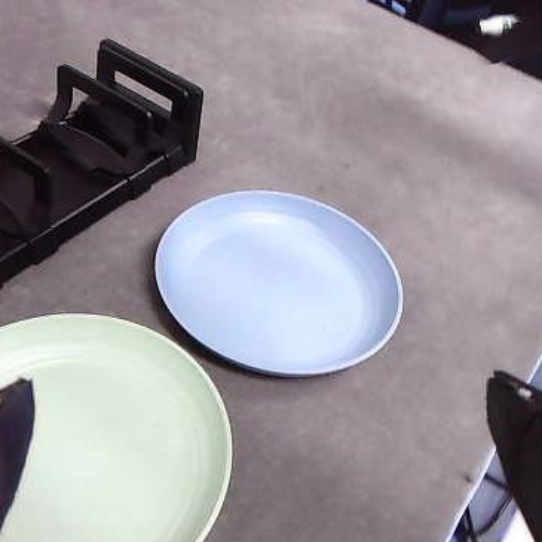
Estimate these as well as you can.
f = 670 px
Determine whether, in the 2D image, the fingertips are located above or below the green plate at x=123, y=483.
The fingertips appear above the green plate at x=123, y=483 in the 2D image.
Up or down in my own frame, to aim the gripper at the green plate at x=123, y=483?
The gripper should go down.
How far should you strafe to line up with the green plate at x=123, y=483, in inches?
Maybe 3.3 inches to the left.
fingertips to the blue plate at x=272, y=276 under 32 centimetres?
Nope.
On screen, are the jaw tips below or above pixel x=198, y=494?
In the picture, the jaw tips are above pixel x=198, y=494.
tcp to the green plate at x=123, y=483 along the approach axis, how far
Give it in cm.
Roughly 22.7 centimetres ahead of the tips.
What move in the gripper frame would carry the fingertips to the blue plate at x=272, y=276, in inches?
Move the gripper 0.3 inches to the right, 5.4 inches down and 16.2 inches forward.
